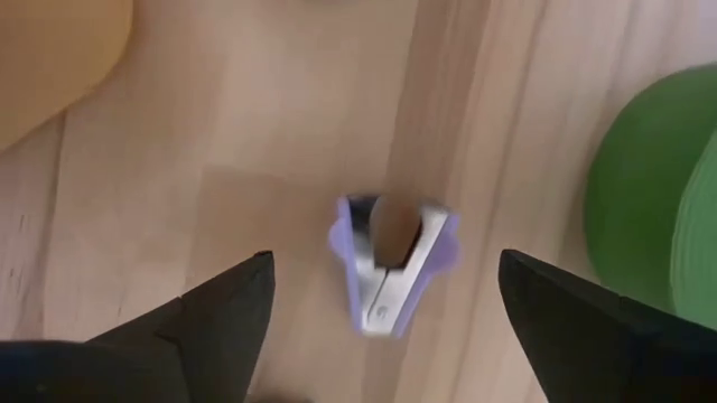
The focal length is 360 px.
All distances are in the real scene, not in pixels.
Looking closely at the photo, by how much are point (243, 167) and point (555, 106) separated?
13.1 centimetres

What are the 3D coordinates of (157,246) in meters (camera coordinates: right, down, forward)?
(-0.072, 0.015, 0.132)

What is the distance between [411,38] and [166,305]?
4.74 inches

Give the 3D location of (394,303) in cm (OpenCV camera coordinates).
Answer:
(1.5, 3.8, 13.8)

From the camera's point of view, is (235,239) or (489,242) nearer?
(235,239)

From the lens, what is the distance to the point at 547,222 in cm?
16.2

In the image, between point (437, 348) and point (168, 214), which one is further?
point (437, 348)

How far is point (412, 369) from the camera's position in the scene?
161mm

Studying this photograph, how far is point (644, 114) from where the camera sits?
0.139 meters

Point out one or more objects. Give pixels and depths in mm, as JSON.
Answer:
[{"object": "purple staple remover", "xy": [392, 263], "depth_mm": 145}]

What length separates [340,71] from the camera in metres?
0.133

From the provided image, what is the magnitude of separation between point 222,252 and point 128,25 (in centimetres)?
8.2

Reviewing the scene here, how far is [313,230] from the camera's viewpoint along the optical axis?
14.1 centimetres

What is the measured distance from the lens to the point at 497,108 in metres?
0.148

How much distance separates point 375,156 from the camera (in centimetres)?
14.1

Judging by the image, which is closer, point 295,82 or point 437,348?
point 295,82

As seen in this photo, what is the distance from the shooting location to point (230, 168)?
13.2 centimetres
